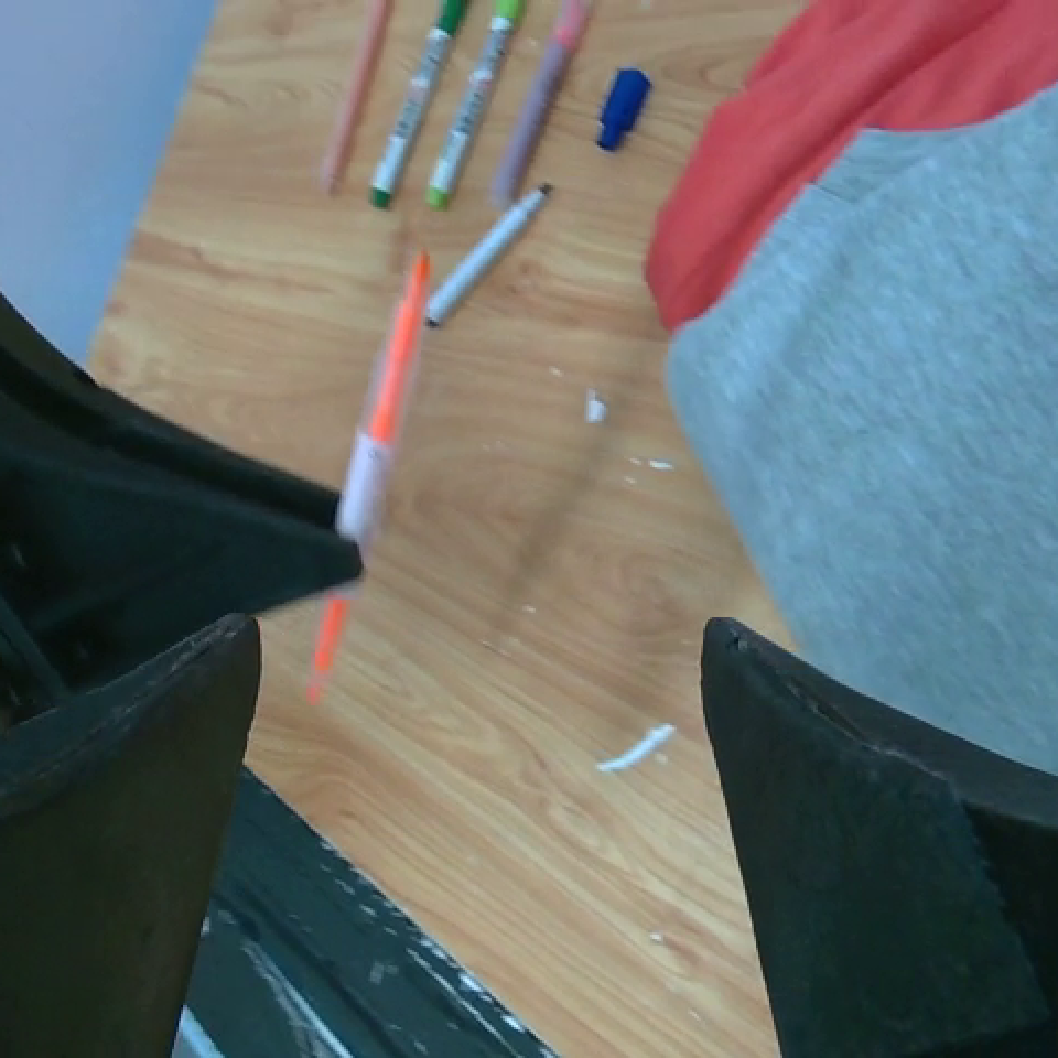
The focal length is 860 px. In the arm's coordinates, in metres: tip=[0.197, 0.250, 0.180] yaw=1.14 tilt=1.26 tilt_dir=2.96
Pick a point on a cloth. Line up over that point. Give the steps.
Cloth: pixel (860, 65)
Spot straight below the gripper: (785, 712)
Gap right in the picture ≈ 0.059 m
Gap up in the picture ≈ 0.202 m
Picture right, in the arm's axes = (cos(yaw), sin(yaw)) = (cos(1.14), sin(1.14)) = (0.418, 0.909)
Picture up, in the arm's axes = (-sin(yaw), cos(yaw)) = (-0.909, 0.418)
Move = gap right * picture right + gap up * picture up = 0.059 * (0.418, 0.909) + 0.202 * (-0.909, 0.418) = (-0.159, 0.138) m
Goal = tip + move = (0.197, 0.250) + (-0.159, 0.138) = (0.038, 0.388) m
Length of the move = sqrt((-0.159)^2 + 0.138^2) = 0.211 m
Lined up to begin with (within 0.02 m)? 0.211 >= 0.02, so no
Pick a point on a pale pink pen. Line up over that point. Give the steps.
Pale pink pen: pixel (351, 109)
Spot straight below the gripper: (785, 712)
Gap right in the picture ≈ -0.214 m
Gap up in the picture ≈ 0.361 m
Picture right, in the arm's axes = (cos(yaw), sin(yaw)) = (cos(1.14), sin(1.14)) = (0.418, 0.909)
Picture up, in the arm's axes = (-sin(yaw), cos(yaw)) = (-0.909, 0.418)
Move = gap right * picture right + gap up * picture up = -0.214 * (0.418, 0.909) + 0.361 * (-0.909, 0.418) = (-0.418, -0.044) m
Goal = tip + move = (0.197, 0.250) + (-0.418, -0.044) = (-0.221, 0.206) m
Length of the move = sqrt((-0.418)^2 + (-0.044)^2) = 0.420 m
Lined up to begin with (within 0.02 m)? 0.420 >= 0.02, so no
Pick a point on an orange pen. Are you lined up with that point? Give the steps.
Orange pen: pixel (362, 501)
Spot straight below the gripper: (785, 712)
Gap right in the picture ≈ -0.052 m
Gap up in the picture ≈ 0.043 m
Picture right, in the arm's axes = (cos(yaw), sin(yaw)) = (cos(1.14), sin(1.14)) = (0.418, 0.909)
Picture up, in the arm's axes = (-sin(yaw), cos(yaw)) = (-0.909, 0.418)
Move = gap right * picture right + gap up * picture up = -0.052 * (0.418, 0.909) + 0.043 * (-0.909, 0.418) = (-0.061, -0.029) m
Goal = tip + move = (0.197, 0.250) + (-0.061, -0.029) = (0.136, 0.221) m
Length of the move = sqrt((-0.061)^2 + (-0.029)^2) = 0.068 m
Lined up (within 0.02 m)? 0.068 >= 0.02, so no
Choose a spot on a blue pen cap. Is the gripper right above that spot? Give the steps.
Blue pen cap: pixel (631, 87)
Spot straight below the gripper: (785, 712)
Gap right in the picture ≈ -0.032 m
Gap up in the picture ≈ 0.265 m
Picture right, in the arm's axes = (cos(yaw), sin(yaw)) = (cos(1.14), sin(1.14)) = (0.418, 0.909)
Picture up, in the arm's axes = (-sin(yaw), cos(yaw)) = (-0.909, 0.418)
Move = gap right * picture right + gap up * picture up = -0.032 * (0.418, 0.909) + 0.265 * (-0.909, 0.418) = (-0.254, 0.082) m
Goal = tip + move = (0.197, 0.250) + (-0.254, 0.082) = (-0.057, 0.332) m
Length of the move = sqrt((-0.254)^2 + 0.082^2) = 0.267 m
Lined up (within 0.02 m)? 0.267 >= 0.02, so no
